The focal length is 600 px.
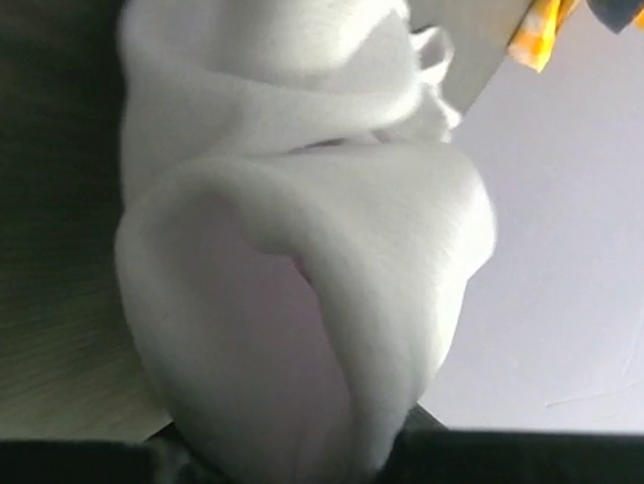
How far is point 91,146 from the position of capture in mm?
89

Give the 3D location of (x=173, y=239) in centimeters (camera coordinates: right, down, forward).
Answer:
(-1.9, 0.0, 7.7)

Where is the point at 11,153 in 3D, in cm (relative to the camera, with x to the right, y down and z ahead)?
(-3.9, -1.1, 7.5)

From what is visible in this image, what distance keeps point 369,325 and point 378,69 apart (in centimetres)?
4.9

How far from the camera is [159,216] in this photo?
76 mm

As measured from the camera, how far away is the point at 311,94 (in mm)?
86

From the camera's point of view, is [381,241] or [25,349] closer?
[381,241]

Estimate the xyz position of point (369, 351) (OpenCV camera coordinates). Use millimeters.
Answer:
(6, 13, 71)

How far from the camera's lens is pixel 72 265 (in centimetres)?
10.6

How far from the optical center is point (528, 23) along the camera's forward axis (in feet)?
1.945

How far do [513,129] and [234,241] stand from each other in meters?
0.738

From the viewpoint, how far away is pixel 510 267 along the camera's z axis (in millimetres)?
759

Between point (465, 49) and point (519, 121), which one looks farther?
point (519, 121)

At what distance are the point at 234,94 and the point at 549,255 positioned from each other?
737mm

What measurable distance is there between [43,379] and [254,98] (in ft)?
0.270

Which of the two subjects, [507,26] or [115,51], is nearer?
[115,51]

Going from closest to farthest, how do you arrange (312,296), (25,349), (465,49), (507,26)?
(312,296)
(25,349)
(465,49)
(507,26)

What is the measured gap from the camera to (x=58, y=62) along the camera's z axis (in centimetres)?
7.2

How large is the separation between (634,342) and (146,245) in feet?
2.583

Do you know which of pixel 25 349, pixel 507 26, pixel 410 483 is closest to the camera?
pixel 410 483

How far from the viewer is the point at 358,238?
0.075m

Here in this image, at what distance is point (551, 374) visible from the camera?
75.4 centimetres

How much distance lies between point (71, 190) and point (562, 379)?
0.765 metres
